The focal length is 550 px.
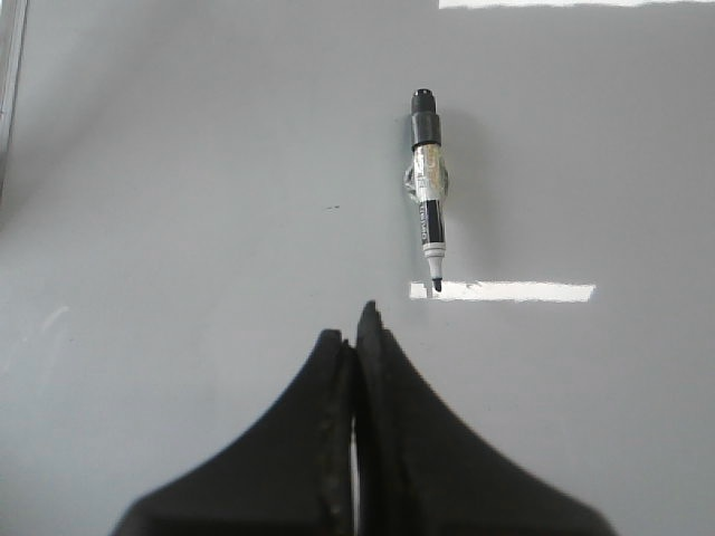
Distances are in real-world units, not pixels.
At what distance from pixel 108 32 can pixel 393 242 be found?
0.835 feet

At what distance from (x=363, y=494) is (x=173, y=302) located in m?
0.294

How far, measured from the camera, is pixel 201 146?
384mm

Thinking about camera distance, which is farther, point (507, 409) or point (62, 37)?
point (62, 37)

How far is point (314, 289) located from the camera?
367 mm

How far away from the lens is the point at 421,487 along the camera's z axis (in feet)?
0.207

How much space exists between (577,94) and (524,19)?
0.217 feet

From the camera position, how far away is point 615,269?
36.6cm

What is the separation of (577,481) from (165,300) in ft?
0.945

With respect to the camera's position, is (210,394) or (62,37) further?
(62,37)

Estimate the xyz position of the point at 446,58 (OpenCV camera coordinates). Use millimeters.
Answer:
(63, -132, 392)

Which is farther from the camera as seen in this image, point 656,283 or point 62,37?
point 62,37

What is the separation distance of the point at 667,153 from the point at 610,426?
0.187 meters

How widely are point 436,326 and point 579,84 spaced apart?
198 millimetres

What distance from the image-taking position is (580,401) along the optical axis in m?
0.353

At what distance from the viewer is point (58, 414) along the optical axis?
35.5 cm

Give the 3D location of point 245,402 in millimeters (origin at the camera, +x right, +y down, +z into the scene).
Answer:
(-73, 103, 356)

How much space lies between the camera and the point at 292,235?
1.225ft

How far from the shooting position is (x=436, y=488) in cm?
6.3

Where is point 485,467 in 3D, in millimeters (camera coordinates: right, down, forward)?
(16, 28, 69)

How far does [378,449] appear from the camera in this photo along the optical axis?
8.5 centimetres
